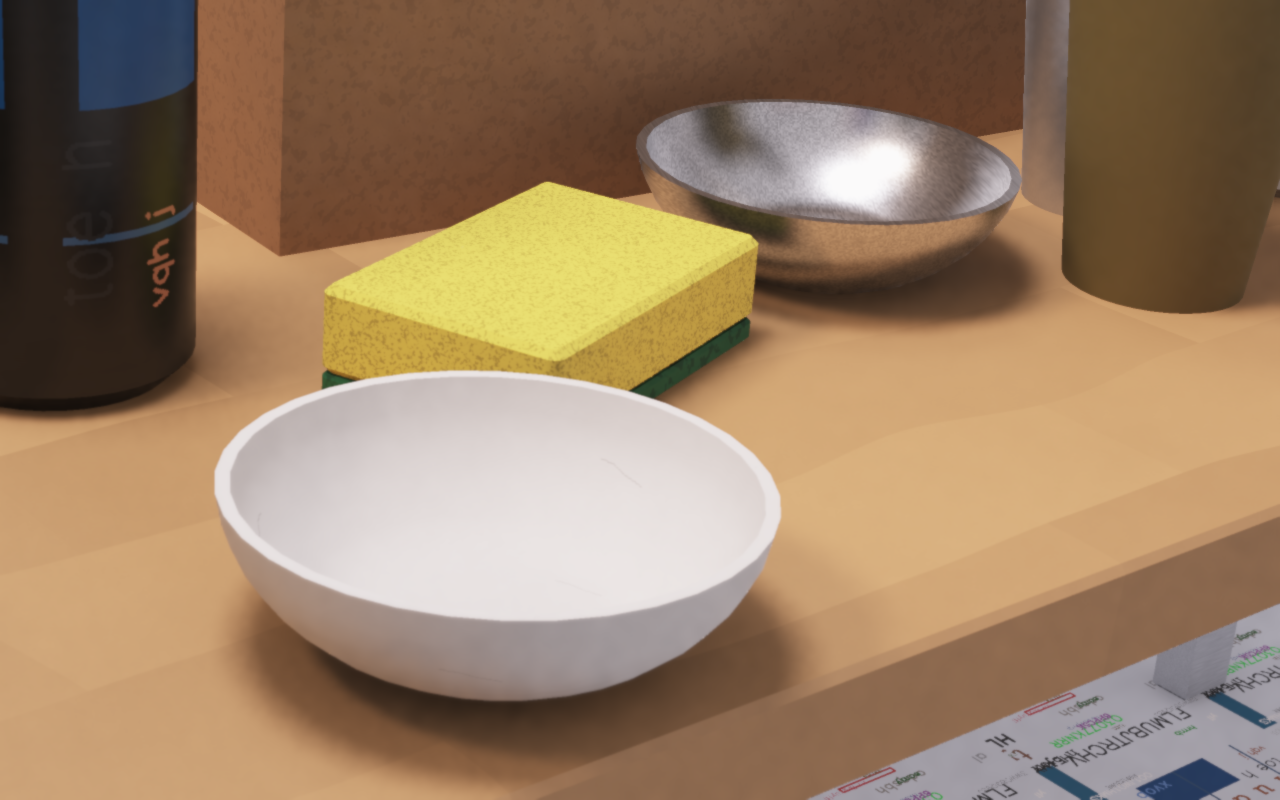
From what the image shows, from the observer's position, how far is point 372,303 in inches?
24.54

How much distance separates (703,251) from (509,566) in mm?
144

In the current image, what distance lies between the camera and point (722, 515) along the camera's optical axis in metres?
0.546

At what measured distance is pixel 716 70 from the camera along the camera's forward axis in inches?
31.35

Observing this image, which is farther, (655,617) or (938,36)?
(938,36)

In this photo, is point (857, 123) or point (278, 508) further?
point (857, 123)

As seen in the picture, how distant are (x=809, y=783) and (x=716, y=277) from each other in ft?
0.559

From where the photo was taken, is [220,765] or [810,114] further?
[810,114]

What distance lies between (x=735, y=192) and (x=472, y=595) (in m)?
0.263

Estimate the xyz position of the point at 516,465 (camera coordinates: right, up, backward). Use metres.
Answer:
(-0.027, -0.015, -0.573)

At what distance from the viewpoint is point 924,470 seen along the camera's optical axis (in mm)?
627

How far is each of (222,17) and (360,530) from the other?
0.226m

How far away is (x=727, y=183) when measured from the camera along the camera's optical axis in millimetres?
776

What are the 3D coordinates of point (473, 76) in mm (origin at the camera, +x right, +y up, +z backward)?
(-48, 93, -742)

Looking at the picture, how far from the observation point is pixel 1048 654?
0.579 metres

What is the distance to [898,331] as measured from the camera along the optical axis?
70.9 centimetres

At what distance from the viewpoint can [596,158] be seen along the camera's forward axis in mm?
781
